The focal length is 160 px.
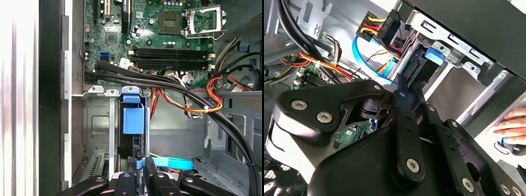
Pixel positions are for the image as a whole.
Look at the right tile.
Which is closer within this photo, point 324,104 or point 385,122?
point 324,104

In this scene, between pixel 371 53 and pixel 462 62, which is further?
pixel 371 53

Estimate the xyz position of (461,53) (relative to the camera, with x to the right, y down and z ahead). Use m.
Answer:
(0.061, -0.040, 0.147)

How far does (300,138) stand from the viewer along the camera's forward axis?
0.067 metres

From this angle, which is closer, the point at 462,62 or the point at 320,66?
the point at 462,62

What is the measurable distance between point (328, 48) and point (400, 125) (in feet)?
0.897

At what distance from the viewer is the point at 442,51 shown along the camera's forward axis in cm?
14.4

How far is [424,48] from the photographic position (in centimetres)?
15.2

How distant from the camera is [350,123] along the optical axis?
4.22 inches

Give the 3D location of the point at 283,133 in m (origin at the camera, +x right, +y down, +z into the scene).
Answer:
(-0.047, 0.016, 0.068)

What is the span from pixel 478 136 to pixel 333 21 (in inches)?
11.28

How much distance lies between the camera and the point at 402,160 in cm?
6.5

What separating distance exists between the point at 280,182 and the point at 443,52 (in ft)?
1.212

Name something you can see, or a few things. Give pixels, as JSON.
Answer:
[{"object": "light-blue data cable", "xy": [357, 56]}]

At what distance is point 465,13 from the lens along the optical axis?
0.117 meters

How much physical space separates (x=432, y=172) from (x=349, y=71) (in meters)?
0.288

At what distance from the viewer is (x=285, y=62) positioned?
0.263 meters

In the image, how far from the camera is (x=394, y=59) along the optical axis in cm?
22.0
